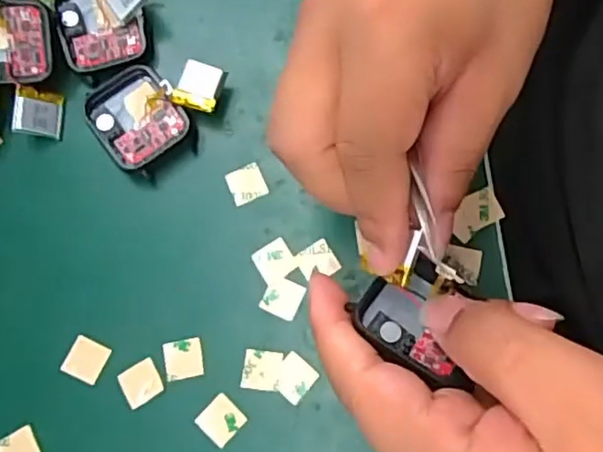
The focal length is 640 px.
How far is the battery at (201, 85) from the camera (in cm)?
27.8
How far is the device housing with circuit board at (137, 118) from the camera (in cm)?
28.3
